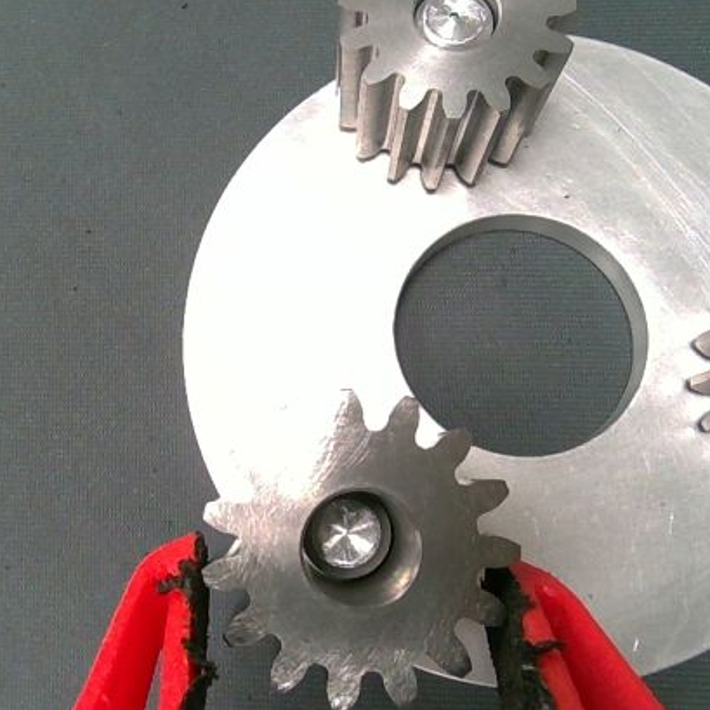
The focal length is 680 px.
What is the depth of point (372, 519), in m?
0.091
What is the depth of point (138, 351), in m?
0.145
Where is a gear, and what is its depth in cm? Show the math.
Position in the image: (384, 622)
Edges: (306, 487), (459, 675)
Span in the image = sqrt((459 - 306)**2 + (675 - 487)**2) = 242 px
Physical span ~ 3.1 cm
Distance from the camera = focal length * physical span / span in the image = 680 * 3.1 / 242 = 8.7 cm
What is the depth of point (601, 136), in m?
0.141
